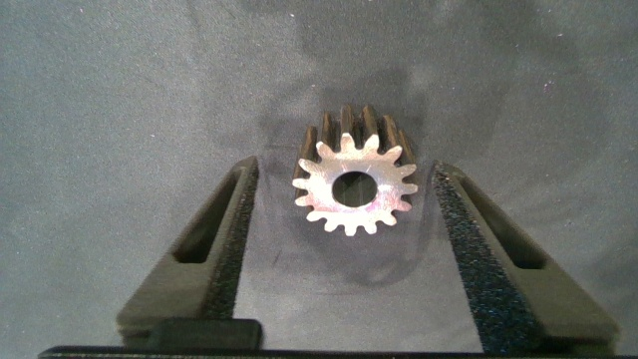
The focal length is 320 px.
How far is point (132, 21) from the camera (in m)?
0.105
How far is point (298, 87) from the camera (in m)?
0.114
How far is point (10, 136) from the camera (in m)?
0.132
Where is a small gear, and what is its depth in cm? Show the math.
Pixel: (366, 156)
Edge pixels: (295, 173), (416, 167)
Apparent size = sqrt((416 - 295)**2 + (173 - 167)**2) = 121 px
Physical size ~ 3.8 cm
Distance = focal length * physical size / apparent size = 320 * 3.8 / 121 = 10.0 cm
